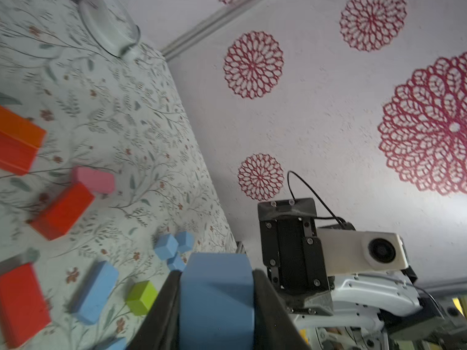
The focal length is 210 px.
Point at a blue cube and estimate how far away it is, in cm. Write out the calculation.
Pixel: (165, 247)
Edges: (156, 254), (175, 239)
Size in pixels = √((175 - 156)² + (254 - 239)²) = 24 px
True size ≈ 4.3 cm
Distance = focal length × true size / size in pixels = 210 × 4.3 / 24 = 37.6 cm
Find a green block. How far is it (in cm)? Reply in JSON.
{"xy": [142, 295], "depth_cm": 29.0}
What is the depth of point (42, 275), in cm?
21.2
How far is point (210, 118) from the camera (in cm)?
78.6
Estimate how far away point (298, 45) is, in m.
0.668
